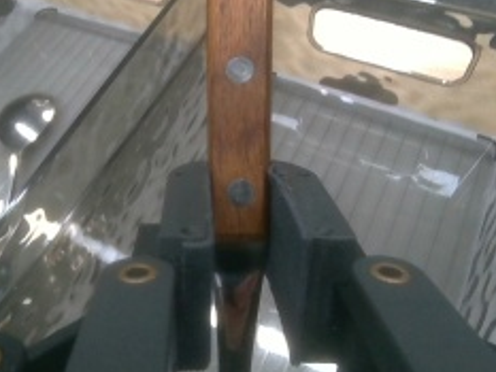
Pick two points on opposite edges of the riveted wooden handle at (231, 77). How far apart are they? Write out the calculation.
True size ≈ 1.1 cm
Opposite edges: (209, 77), (269, 77)
Size in the image = 269 − 209 = 60 px
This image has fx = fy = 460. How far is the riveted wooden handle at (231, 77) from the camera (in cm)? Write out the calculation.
Depth = focal length × true size / size in the image = 460 × 1.1 / 60 = 8.4 cm
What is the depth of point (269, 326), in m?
0.215
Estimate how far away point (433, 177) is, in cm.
25.7
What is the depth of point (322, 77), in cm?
29.0
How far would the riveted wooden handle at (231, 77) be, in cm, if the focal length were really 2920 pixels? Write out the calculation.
Depth = focal length × true size / size in the image = 2920 × 1.1 / 60 = 53.5 cm
